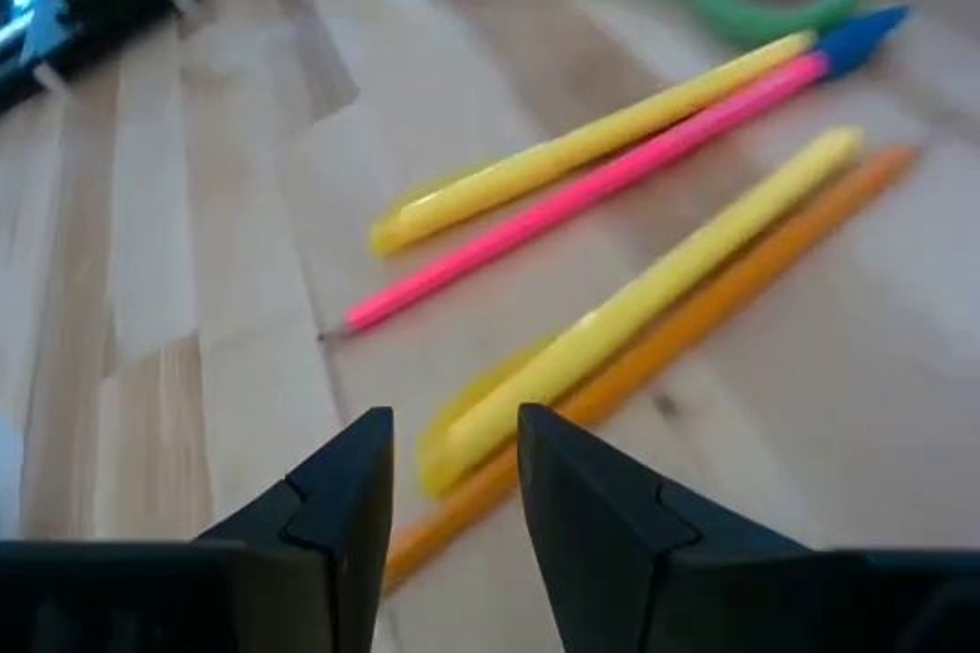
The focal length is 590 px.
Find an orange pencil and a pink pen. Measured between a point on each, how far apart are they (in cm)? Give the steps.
Orange pencil: pixel (714, 305), depth ≈ 13.7 cm
Pink pen: pixel (806, 69), depth ≈ 15.8 cm
Offset across the image ≈ 7.5 cm
Depth offset = 15.8 - 13.7 = 2.1 cm
Total distance = √(offset across the image² + depth offset²) = √(7.5² + 2.1²) = 7.8 cm
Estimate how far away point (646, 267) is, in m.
0.15
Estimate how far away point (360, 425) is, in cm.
9.5
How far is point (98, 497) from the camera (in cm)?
18.7
